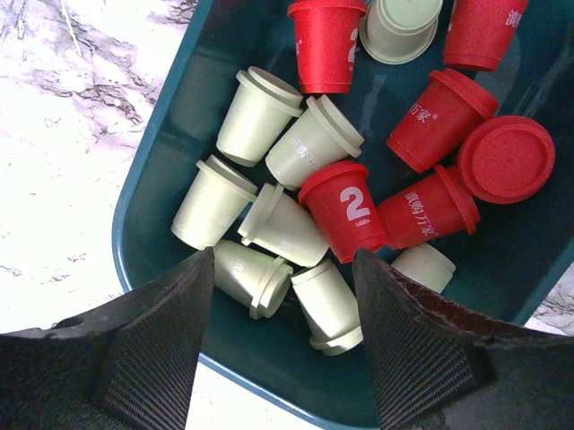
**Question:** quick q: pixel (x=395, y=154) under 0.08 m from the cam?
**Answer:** No

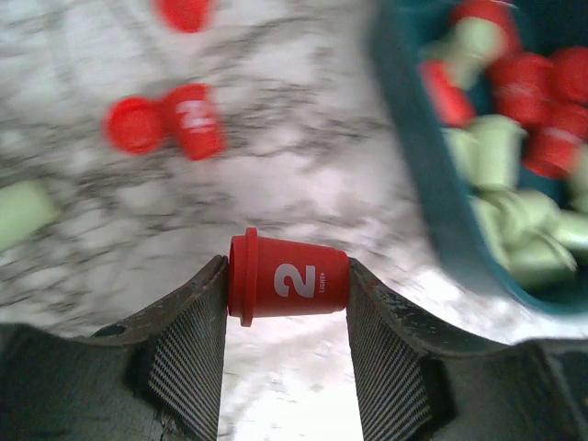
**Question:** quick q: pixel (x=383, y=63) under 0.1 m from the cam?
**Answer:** No

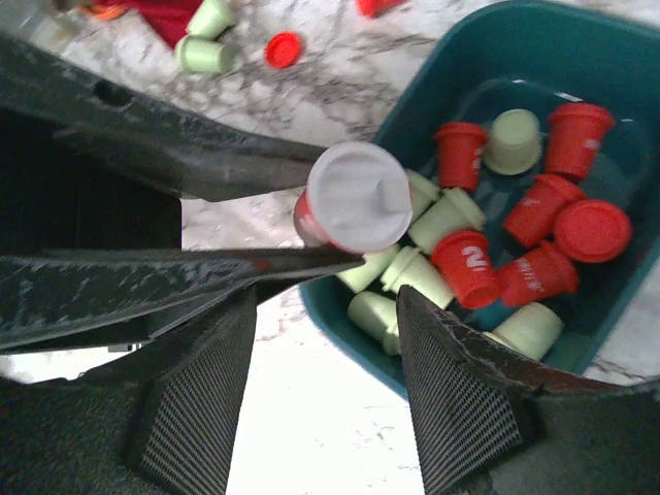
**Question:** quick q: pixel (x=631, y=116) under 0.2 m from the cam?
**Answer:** No

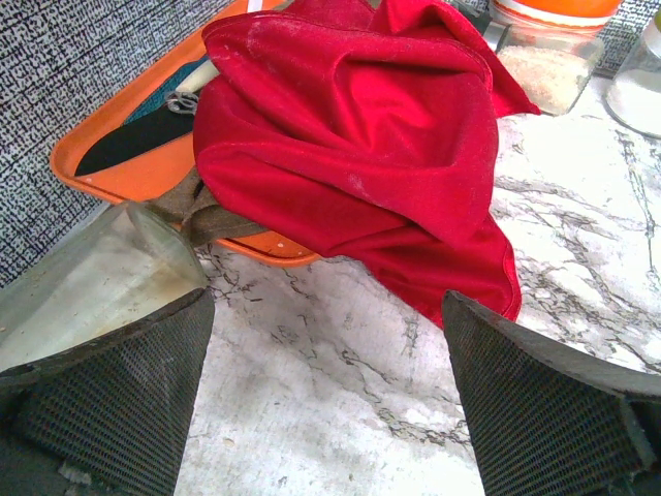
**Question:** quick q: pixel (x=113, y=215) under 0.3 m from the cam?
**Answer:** Yes

